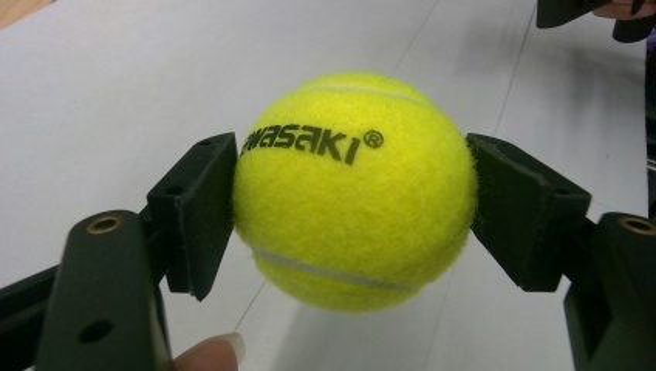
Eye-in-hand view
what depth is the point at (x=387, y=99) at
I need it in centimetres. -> 7.2 centimetres
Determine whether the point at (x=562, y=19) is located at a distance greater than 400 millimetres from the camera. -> No
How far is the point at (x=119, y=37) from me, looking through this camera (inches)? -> 11.0 inches
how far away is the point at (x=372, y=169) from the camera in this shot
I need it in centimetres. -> 6.3 centimetres
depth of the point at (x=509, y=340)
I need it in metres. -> 0.176 metres
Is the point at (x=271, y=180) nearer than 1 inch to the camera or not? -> No
